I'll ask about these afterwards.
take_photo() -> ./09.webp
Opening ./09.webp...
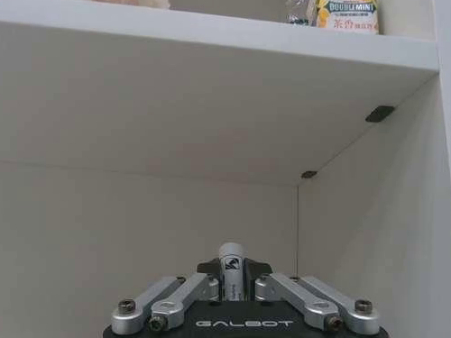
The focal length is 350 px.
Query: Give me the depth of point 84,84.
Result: 220 mm.
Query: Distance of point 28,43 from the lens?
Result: 184 mm.
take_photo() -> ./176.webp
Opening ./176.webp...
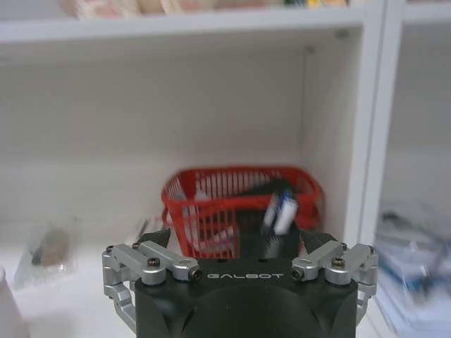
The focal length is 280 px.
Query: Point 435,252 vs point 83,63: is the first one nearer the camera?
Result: Yes.
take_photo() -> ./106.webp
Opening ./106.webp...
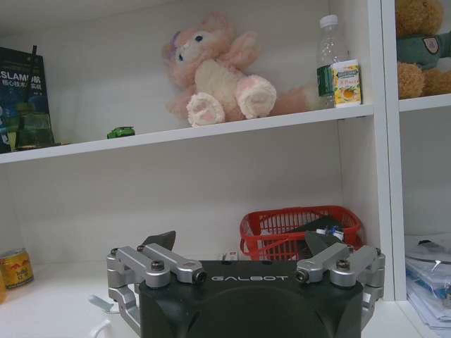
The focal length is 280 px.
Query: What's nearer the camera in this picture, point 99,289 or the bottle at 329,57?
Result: The bottle at 329,57.
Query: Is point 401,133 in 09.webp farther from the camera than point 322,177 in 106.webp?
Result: No.
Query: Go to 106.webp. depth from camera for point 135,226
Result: 796 mm.
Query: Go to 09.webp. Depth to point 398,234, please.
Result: 207 mm.
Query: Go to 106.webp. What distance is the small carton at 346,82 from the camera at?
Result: 483 mm.
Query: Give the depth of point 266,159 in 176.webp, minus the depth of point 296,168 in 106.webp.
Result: -143 mm.
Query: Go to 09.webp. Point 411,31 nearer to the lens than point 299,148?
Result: Yes.
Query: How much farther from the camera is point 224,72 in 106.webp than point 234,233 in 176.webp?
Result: 167 mm.
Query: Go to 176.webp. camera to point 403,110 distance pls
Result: 533 mm.
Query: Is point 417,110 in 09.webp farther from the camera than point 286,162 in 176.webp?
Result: No.
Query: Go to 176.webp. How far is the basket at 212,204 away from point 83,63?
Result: 373 mm.
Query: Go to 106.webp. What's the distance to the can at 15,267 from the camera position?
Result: 708 mm.
